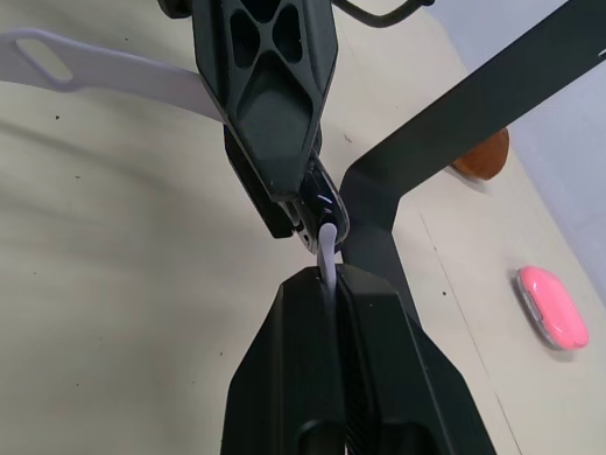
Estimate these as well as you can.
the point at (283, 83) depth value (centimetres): 9.6
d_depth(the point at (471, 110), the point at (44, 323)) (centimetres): 11.8
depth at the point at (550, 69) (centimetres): 24.8
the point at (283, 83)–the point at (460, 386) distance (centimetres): 6.6
